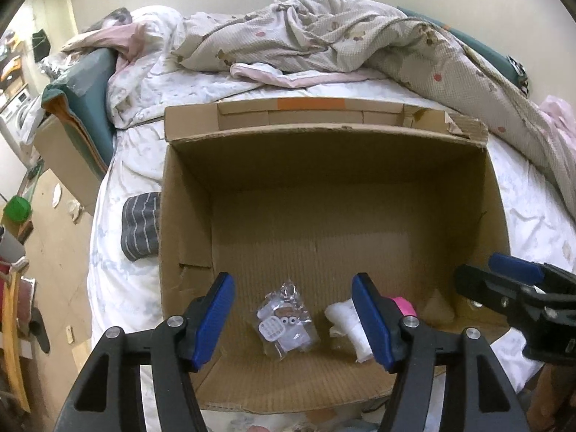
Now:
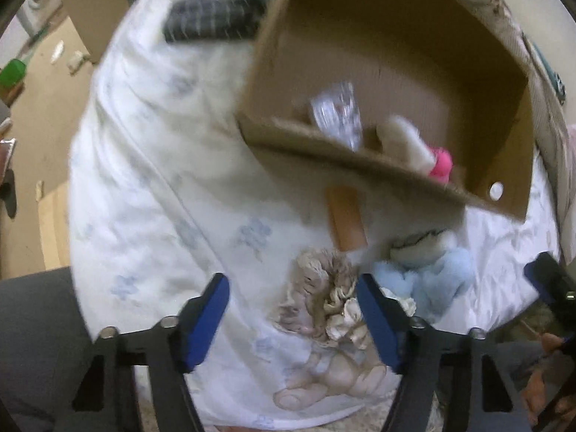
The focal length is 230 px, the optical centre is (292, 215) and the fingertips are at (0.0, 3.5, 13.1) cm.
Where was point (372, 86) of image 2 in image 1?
[312, 264]
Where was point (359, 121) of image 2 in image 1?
[307, 311]
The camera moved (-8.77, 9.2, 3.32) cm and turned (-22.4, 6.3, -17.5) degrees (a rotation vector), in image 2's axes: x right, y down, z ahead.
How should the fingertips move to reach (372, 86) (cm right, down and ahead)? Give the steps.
In image 1: (312, 264)
Lens distortion: too large to triangulate
Depth by eye ≈ 19.1 cm
Right of the camera ≈ 7.8 cm
Down from the camera ≈ -12.8 cm
Offset = (right, down, depth) − fingertips = (7.8, -12.8, 19.1) − (0.0, 3.5, 13.1) = (7.8, -16.3, 6.0) cm
Between the fingers? no
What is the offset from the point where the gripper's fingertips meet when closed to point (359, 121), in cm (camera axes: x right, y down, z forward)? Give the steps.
In image 1: (307, 311)
Lens distortion: too large to triangulate
Depth by eye ≈ 19.3 cm
Right of the camera ≈ 6.2 cm
Down from the camera ≈ -8.7 cm
Offset = (right, down, depth) − fingertips = (6.2, -8.7, 19.3) − (0.0, 3.5, 13.1) = (6.2, -12.2, 6.2) cm
Between the fingers? no
